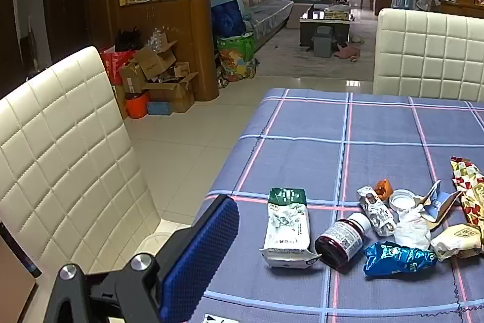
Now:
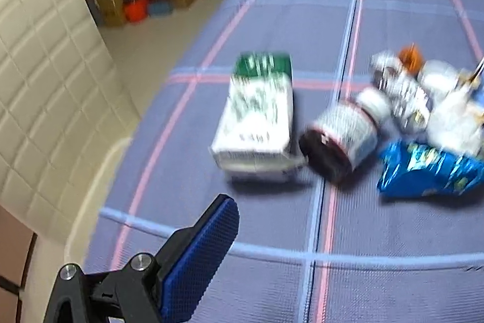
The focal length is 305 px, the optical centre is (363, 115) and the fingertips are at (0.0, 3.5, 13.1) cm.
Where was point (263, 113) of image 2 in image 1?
[292, 227]
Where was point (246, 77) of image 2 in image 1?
[278, 205]
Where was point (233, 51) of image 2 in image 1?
[259, 180]
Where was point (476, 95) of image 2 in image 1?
[429, 209]
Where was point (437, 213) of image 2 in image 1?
[402, 284]
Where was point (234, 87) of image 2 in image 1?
[271, 211]
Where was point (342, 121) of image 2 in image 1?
[342, 231]
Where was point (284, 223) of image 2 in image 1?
[307, 291]
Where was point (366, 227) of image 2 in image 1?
[358, 293]
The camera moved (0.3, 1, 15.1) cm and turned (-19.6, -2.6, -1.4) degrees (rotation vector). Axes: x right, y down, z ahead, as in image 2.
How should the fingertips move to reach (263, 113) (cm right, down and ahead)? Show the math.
Same point in image 1: (292, 227)
Lens distortion: too large to triangulate
Depth ≈ 21.7 cm
Right of the camera ≈ -7.4 cm
Down from the camera ≈ -0.2 cm
Offset = (right, down, depth) - fingertips = (-7.4, -0.2, 21.7) - (0.0, 3.5, 13.1) = (-7.4, -3.7, 8.6) cm
Is that point where the fingertips would close? no
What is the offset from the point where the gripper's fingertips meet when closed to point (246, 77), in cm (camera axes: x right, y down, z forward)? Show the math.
Same point in image 1: (278, 205)
Lens distortion: small
Corrected for the turn = (278, 205) rotated by (19.6, 2.6, 1.4) degrees = (295, 96)
Disparity in x = 295 - 246 = 49 px
Pixels from centre = 295 - 363 = -68 px
Depth = (focal length * move right - pixels from centre * move ahead) / disparity = (305 * 0.3 - (-68) * 15.1) / 49 = (91.5 - (-1026.8)) / 49 = 1118.3 / 49 = 22.8 cm
Right of the camera ≈ -9.3 cm
Down from the camera ≈ -3.0 cm
Offset = (right, down, depth) - fingertips = (-9.3, -3.0, 22.8) - (0.0, 3.5, 13.1) = (-9.3, -6.5, 9.7) cm
Is that point where the fingertips would close? no
